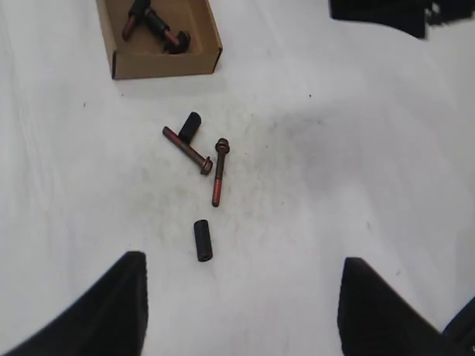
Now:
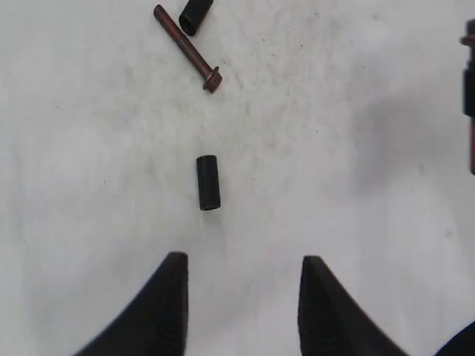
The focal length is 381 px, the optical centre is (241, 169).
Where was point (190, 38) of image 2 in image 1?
[188, 144]
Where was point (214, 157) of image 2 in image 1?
[206, 221]
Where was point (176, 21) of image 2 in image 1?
[177, 135]
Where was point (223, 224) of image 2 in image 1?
[215, 272]
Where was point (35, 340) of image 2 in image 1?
hidden
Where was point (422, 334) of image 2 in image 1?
hidden
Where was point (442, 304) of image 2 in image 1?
hidden
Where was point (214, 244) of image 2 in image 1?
[209, 287]
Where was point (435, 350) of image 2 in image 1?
out of view
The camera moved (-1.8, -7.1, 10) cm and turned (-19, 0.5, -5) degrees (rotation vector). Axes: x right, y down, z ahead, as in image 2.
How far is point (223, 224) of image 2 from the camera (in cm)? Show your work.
In image 1: (215, 272)
Lens distortion: small
Without the rotation = (215, 272) rotated by (19, -0.5, 5) degrees = (209, 141)
Disparity in y = 141 - 224 = -83 px
Pixels from centre = 141 - 169 = -28 px
Depth = (focal length * move down - pixels from centre * move ahead) / disparity = (381 * (-7.1) - (-28) * 10) / (-83) = (-2705.1 - (-280)) / (-83) = -2425.1 / (-83) = 29.2 cm
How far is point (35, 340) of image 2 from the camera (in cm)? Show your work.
In image 1: hidden, so can't triangulate
Estimated depth: about 23.1 cm
